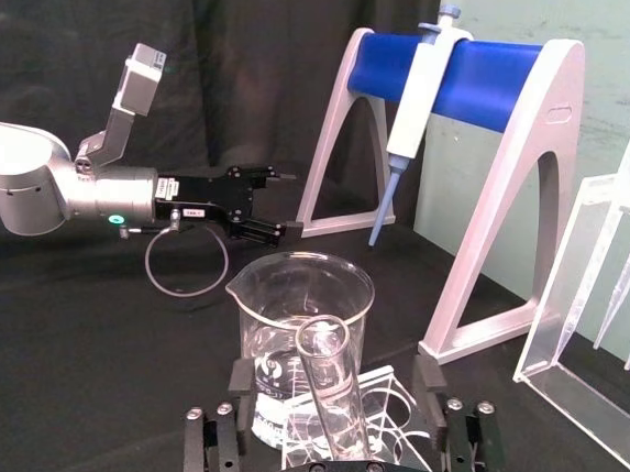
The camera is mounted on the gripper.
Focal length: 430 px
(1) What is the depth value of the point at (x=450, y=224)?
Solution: 99.8 centimeters.
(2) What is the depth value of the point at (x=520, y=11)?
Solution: 74.8 centimeters.
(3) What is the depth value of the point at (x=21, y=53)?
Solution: 65.7 centimeters.
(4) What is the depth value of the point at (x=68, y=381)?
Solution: 35.6 centimeters.
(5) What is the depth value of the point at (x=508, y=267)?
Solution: 88.1 centimeters.
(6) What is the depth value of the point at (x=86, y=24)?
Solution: 67.4 centimeters.
